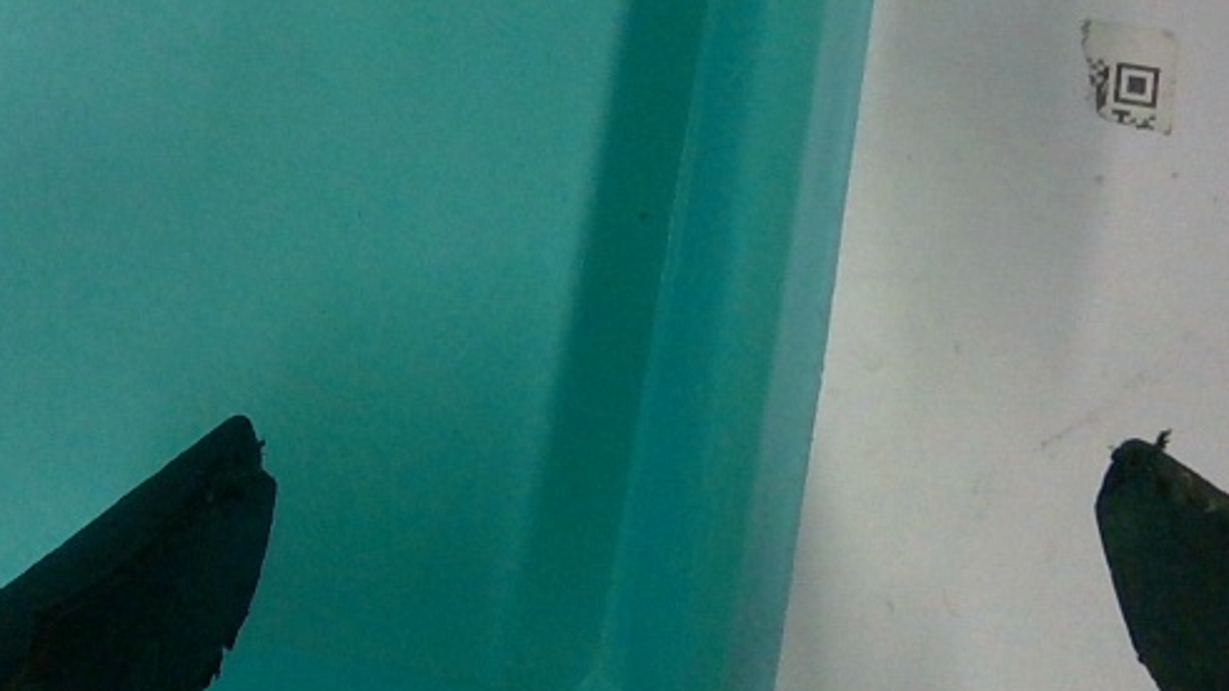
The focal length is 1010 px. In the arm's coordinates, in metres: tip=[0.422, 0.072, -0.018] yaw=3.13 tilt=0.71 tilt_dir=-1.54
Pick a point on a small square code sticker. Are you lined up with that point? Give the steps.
Small square code sticker: at (1127, 81)
Going straight down, the gripper lands at: (666, 433)
Error right in the picture ≈ 0.086 m
Error up in the picture ≈ 0.067 m
Picture right, in the arm's axes = (cos(yaw), sin(yaw)) = (cos(3.13), sin(3.13)) = (-1.000, 0.012)
Picture up, in the arm's axes = (-sin(yaw), cos(yaw)) = (-0.012, -1.000)
Move = error right × picture right + error up × picture up = 0.086 × (-1.000, 0.012) + 0.067 × (-0.012, -1.000) = (-0.087, -0.066) m
Goal = tip + move = (0.422, 0.072) + (-0.087, -0.066) = (0.335, 0.006) m
Length of the move = √((-0.087)² + (-0.066)²) = 0.109 m
Lined up (within 0.02 m)? 0.109 ≥ 0.02, so no
